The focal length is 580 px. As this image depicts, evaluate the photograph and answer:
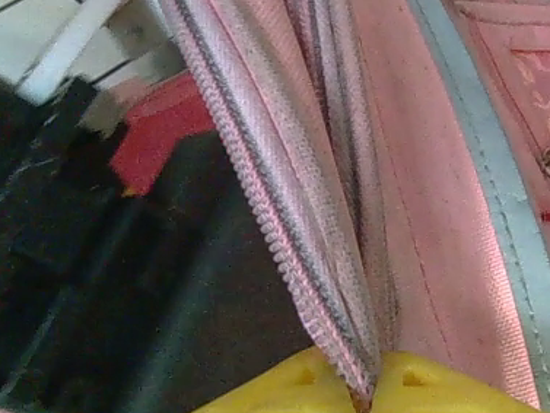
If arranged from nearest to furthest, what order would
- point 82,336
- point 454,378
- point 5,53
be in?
point 454,378 < point 82,336 < point 5,53

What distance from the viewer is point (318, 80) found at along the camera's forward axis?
0.099 m

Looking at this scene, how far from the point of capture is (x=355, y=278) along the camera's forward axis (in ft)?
0.271

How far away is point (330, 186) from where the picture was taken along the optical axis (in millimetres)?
87

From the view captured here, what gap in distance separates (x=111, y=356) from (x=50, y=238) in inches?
0.95

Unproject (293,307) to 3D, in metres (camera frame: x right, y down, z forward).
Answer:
(0.004, 0.021, 0.125)

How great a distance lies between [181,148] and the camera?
12.9 centimetres

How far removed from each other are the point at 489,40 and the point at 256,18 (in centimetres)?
26.9

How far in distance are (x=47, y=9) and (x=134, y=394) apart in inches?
15.76

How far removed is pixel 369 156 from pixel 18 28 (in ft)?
1.323

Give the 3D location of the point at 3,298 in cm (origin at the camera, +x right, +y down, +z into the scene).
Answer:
(-4.6, 1.6, 10.7)

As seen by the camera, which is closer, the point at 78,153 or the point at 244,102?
the point at 244,102

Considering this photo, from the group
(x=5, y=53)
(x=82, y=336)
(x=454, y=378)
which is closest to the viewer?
(x=454, y=378)

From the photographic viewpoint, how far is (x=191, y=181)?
0.120 m

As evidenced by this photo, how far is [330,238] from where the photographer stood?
0.273 feet

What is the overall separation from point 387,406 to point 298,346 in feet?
0.180

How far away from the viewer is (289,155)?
0.086 metres

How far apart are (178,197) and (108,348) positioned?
3.1 centimetres

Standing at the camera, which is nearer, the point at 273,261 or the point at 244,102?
the point at 244,102

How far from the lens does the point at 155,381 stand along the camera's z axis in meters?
0.106

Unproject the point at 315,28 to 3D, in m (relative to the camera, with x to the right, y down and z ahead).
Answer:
(0.007, -0.032, 0.102)

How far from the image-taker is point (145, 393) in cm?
10.6
